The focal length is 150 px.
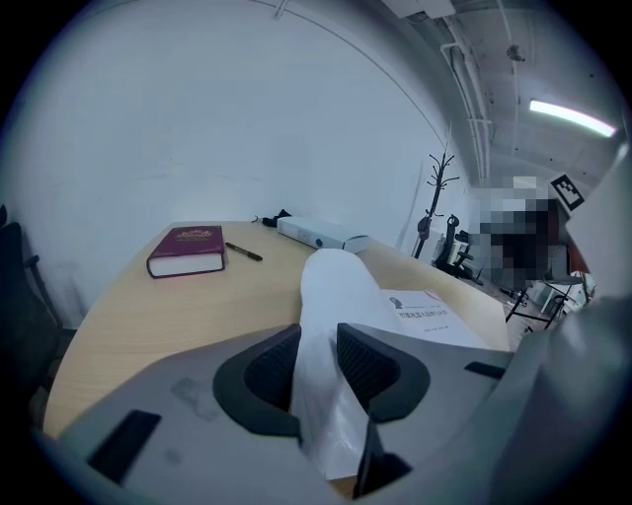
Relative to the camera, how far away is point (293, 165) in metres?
0.72

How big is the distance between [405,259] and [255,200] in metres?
0.75

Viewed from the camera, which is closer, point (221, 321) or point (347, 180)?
point (221, 321)

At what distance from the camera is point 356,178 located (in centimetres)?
95.8

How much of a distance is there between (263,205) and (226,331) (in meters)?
0.69

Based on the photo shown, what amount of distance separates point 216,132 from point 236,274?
0.66 m

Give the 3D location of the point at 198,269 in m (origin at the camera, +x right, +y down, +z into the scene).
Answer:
(-0.240, 0.037, 0.255)

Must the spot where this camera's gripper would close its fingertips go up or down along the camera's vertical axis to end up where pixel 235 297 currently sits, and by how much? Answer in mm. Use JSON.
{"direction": "down", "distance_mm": 23}

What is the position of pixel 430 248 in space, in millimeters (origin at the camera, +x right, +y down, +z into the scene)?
(1546, -47, 1776)

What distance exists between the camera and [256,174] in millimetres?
647

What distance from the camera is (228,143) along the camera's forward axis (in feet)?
1.71

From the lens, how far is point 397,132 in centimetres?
97.5

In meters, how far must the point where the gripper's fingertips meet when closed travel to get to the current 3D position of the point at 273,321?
0.12

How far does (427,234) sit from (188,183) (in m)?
1.97

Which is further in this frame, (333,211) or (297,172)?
(333,211)

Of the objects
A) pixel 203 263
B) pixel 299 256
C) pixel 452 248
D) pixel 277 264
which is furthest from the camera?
pixel 452 248

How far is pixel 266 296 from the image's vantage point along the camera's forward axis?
0.24 meters

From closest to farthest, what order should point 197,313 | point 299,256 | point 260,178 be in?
1. point 197,313
2. point 299,256
3. point 260,178

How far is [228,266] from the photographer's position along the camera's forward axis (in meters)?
0.31

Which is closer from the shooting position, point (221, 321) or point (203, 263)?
point (221, 321)

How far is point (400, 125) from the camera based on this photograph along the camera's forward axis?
961 mm

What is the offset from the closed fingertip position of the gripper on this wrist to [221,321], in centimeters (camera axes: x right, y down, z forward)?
(-14.0, 4.3, 6.5)

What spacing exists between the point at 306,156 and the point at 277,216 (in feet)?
1.21

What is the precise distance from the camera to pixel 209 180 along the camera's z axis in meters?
0.55

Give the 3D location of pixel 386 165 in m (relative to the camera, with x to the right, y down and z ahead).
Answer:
(0.560, -0.703, 1.054)

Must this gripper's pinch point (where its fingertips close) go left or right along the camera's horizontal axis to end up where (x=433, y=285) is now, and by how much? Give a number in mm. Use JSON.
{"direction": "right", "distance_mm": 335}

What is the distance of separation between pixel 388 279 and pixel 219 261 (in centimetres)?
40.8
